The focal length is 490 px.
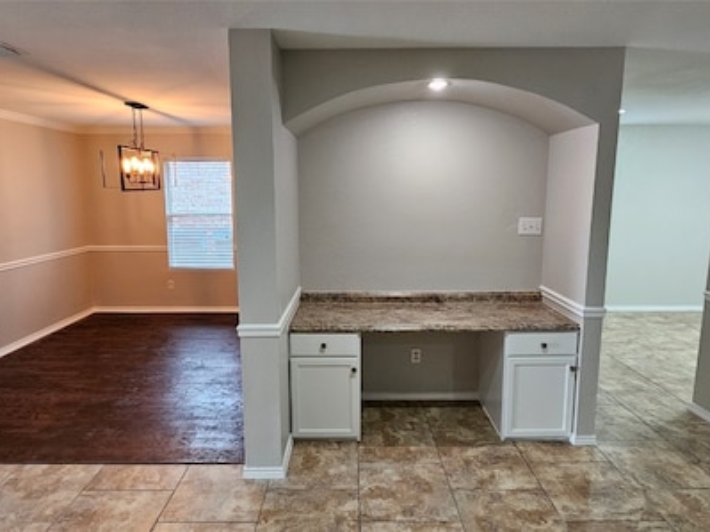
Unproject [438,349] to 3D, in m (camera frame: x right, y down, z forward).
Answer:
(0.64, 0.65, 3.83)

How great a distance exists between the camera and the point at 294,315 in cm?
329

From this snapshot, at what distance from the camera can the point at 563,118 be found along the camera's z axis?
3.14 meters

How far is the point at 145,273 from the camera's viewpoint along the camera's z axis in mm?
6543

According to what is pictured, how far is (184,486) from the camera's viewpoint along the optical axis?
2718 millimetres

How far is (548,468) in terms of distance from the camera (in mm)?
2923

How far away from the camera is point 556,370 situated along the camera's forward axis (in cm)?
318

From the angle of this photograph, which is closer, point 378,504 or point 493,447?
point 378,504

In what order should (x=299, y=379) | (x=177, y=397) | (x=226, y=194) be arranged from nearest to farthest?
1. (x=299, y=379)
2. (x=177, y=397)
3. (x=226, y=194)

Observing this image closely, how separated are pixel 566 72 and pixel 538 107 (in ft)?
0.96

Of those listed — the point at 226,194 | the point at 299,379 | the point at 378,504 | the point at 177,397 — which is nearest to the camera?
the point at 378,504

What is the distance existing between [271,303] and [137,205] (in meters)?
4.54

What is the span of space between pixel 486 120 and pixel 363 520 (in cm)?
272

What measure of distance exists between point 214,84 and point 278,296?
1888 millimetres

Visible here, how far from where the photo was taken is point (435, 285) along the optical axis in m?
3.78

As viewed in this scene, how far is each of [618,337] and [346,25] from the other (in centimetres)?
474

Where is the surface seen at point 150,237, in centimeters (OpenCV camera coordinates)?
(-271, -37, 645)

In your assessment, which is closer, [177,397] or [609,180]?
[609,180]

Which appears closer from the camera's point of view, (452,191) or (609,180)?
(609,180)

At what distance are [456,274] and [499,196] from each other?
0.66 m

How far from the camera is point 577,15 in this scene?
2.31 meters

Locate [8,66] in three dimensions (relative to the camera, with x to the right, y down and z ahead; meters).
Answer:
(-2.21, -1.27, 3.09)

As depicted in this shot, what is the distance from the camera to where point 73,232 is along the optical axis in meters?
6.15
